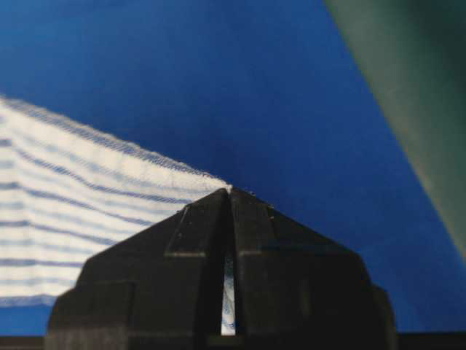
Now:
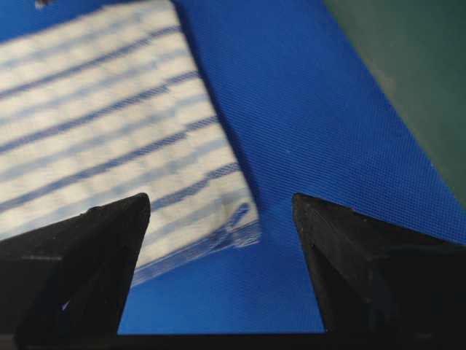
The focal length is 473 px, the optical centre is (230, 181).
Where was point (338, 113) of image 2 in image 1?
[400, 199]
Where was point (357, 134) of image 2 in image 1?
[412, 216]
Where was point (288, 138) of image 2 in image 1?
[362, 212]
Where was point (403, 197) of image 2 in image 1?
[442, 265]
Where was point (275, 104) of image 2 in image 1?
[355, 186]
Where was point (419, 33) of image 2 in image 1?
[465, 150]
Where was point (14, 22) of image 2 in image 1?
[182, 108]
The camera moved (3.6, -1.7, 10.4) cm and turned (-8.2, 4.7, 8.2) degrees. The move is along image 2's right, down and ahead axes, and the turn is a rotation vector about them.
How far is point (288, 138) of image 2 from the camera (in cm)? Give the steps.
Match in image 1: (362, 212)
Lens distortion: small
With the camera's turn undone = (362, 212) rotated by (8.2, -4.7, -8.2) degrees = (320, 128)
Shift in x = 320 - 288 = 32 px
Pixels from centre = 320 - 230 = 90 px
Depth = (focal length * move right - pixels from centre * move ahead) / shift = (473 * 3.6 - 90 * 10.4) / 32 = (1702.8 - 936) / 32 = 766.8 / 32 = 24.0 cm
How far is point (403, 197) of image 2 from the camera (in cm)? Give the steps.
Match in image 1: (442, 265)
Lens distortion: small
With the camera's turn undone = (442, 265) rotated by (8.2, -4.7, -8.2) degrees = (400, 168)
Shift in y = 168 - 197 = -29 px
Pixels from centre = 168 - 181 = -13 px
Depth = (focal length * move down - pixels from centre * move ahead) / shift = (473 * (-1.7) - (-13) * 10.4) / (-29) = (-804.1 - (-135.2)) / (-29) = -668.9 / (-29) = 23.1 cm
